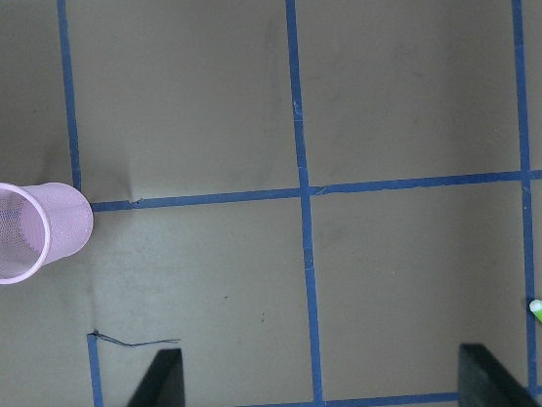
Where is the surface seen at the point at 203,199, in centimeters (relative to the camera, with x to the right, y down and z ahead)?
(-7.3, -0.4, 49.8)

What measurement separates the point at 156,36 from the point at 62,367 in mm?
381

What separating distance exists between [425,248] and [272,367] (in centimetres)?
21.3

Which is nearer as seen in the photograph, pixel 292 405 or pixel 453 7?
pixel 453 7

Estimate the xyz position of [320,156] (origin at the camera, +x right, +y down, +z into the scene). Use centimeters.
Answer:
(5.4, -5.1, 48.9)

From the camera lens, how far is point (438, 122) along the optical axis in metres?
0.480

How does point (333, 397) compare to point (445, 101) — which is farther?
point (333, 397)

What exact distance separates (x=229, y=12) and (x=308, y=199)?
21.7 centimetres

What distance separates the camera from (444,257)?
0.491 meters

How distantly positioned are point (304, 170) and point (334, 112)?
0.070m

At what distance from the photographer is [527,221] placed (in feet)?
1.588

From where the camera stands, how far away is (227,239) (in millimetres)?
500

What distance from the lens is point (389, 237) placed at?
492 millimetres

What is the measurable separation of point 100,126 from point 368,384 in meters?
0.409

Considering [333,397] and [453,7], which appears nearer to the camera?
[453,7]

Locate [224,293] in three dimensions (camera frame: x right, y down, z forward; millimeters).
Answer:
(-52, 99, 505)

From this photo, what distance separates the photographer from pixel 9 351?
521 mm

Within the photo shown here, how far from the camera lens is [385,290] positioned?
0.497 m

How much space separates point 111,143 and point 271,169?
17.5 cm

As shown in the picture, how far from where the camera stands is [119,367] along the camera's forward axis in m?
0.517

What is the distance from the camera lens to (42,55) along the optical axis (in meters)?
0.493
